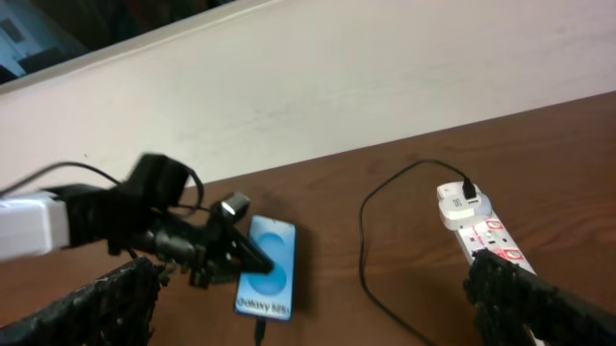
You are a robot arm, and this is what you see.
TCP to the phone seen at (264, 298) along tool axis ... 0.224 metres
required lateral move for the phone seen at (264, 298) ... Left
